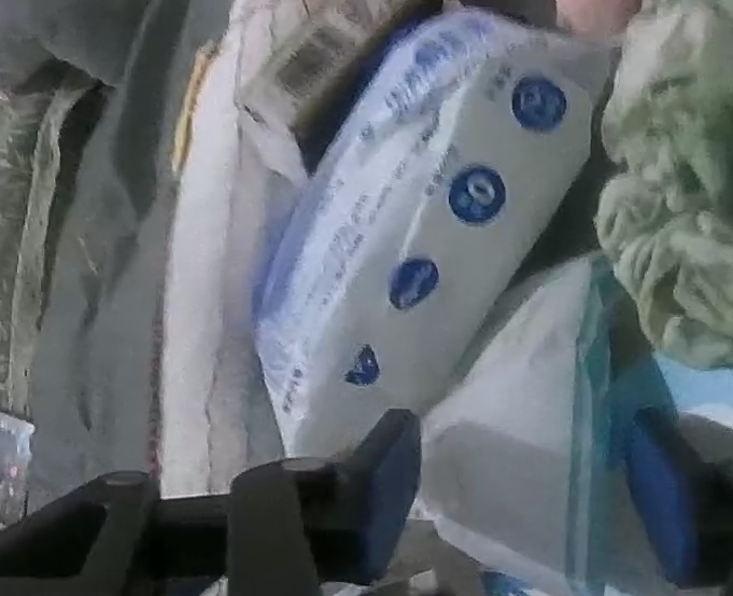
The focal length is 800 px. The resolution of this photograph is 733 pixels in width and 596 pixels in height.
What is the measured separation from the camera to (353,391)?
0.622ft

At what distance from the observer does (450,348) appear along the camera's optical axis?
18.3cm

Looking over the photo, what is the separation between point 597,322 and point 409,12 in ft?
0.462

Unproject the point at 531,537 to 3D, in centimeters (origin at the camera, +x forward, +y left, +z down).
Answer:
(13.0, -2.7, 4.1)

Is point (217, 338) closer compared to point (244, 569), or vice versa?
point (244, 569)

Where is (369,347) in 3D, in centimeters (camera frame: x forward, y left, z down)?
(18.7, -0.1, 1.1)

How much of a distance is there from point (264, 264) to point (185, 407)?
5.9 centimetres

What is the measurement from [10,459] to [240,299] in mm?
353

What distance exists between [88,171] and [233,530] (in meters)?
0.513

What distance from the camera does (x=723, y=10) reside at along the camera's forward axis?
0.430ft

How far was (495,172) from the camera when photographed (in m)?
0.177

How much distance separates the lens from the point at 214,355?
273 millimetres

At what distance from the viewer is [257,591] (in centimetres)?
7.2

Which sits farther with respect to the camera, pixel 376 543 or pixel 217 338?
pixel 217 338

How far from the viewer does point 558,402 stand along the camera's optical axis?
13.4cm

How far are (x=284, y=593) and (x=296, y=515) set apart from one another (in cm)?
1.6

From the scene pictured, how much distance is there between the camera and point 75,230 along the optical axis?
52.8 centimetres

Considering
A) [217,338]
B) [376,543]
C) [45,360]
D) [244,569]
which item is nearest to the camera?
[244,569]

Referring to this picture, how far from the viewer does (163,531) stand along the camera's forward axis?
0.288 ft

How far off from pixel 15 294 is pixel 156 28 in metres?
0.236

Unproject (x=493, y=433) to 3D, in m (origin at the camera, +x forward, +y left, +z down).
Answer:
(0.139, -0.022, 0.024)

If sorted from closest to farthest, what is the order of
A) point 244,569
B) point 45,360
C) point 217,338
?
point 244,569, point 217,338, point 45,360
